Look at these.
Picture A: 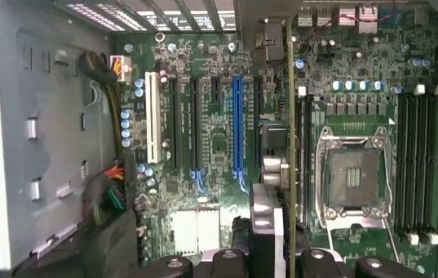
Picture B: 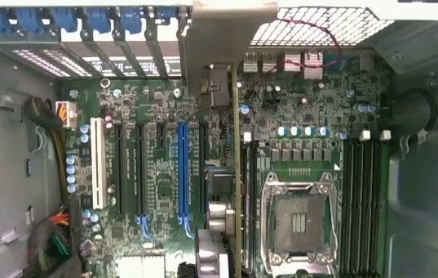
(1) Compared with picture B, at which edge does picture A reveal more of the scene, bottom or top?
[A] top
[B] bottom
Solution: B
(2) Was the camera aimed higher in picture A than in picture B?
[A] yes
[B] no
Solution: B
